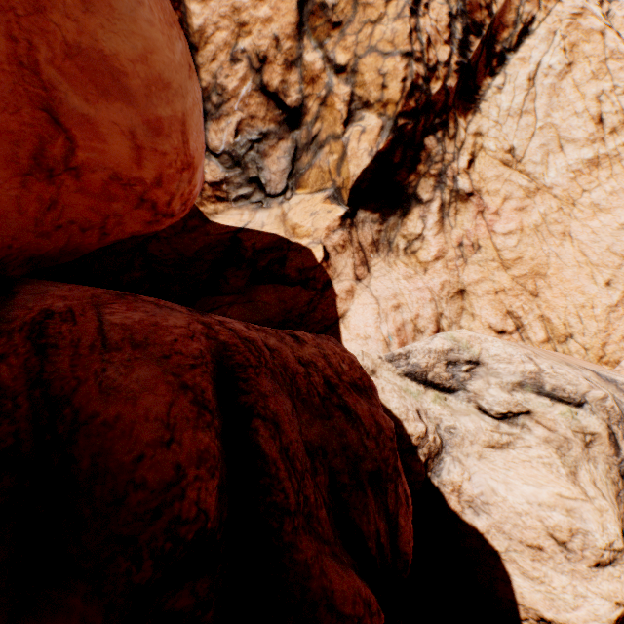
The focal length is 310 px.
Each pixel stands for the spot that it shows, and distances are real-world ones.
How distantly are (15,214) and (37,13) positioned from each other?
206 cm

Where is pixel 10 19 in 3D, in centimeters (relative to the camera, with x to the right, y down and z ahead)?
(-255, -247, 264)

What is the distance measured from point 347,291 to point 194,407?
8.14 metres

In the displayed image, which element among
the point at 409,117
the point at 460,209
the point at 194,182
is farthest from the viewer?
the point at 460,209

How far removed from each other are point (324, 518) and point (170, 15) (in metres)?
6.70

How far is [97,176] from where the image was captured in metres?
4.34

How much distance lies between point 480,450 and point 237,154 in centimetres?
1496

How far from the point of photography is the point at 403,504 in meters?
4.62

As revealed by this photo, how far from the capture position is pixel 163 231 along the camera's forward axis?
36.6 ft

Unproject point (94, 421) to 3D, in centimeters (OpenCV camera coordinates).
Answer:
(-176, 89, 252)

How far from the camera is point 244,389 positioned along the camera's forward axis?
12.7 ft

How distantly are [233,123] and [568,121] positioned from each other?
15.4 m

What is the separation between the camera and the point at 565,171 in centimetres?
1430

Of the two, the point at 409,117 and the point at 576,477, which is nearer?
the point at 576,477

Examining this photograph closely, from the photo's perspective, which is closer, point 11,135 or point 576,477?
point 11,135

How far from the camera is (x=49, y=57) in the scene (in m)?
3.06

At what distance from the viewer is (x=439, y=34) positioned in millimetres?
12242

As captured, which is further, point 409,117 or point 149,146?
point 409,117

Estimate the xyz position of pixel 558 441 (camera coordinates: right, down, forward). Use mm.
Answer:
(5835, 3062, 7395)

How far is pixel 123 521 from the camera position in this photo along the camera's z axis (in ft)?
7.44

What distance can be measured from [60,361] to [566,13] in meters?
23.2

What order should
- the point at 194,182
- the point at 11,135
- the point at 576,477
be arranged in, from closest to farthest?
1. the point at 11,135
2. the point at 194,182
3. the point at 576,477

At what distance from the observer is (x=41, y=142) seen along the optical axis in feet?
11.1
